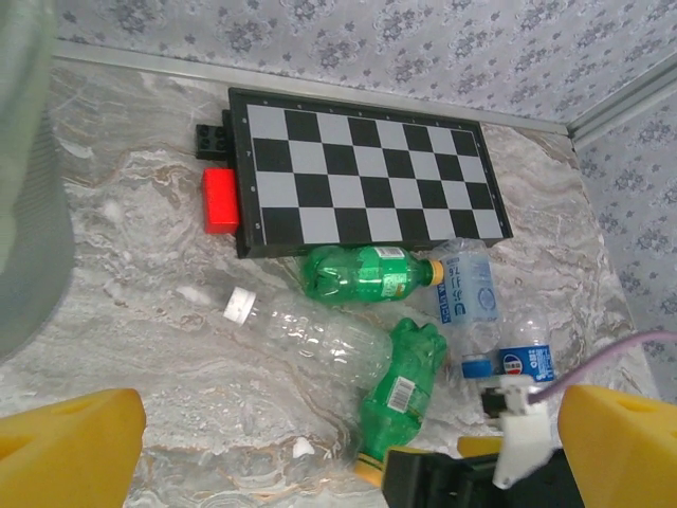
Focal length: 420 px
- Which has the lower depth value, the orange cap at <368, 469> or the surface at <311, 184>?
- Should be the orange cap at <368, 469>.
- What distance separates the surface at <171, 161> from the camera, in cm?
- Approximately 43.2 cm.
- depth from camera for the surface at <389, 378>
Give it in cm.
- Maybe 40.3 cm.
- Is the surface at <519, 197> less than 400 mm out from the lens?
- Nope
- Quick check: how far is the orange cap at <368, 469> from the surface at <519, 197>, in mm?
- The distance is about 469 mm.
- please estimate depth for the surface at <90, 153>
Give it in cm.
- Its depth is about 39.9 cm.
